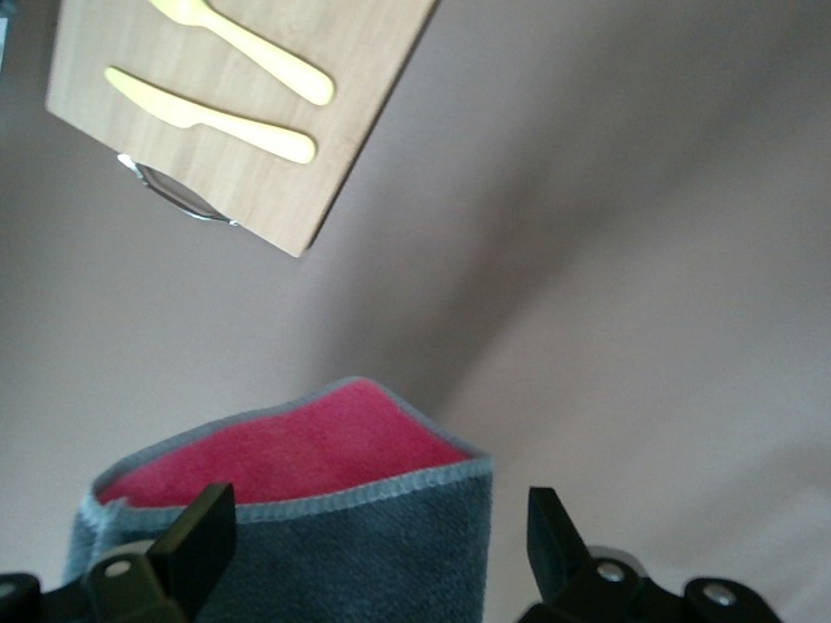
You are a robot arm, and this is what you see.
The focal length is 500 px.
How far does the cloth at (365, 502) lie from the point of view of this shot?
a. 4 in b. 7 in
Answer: b. 7 in
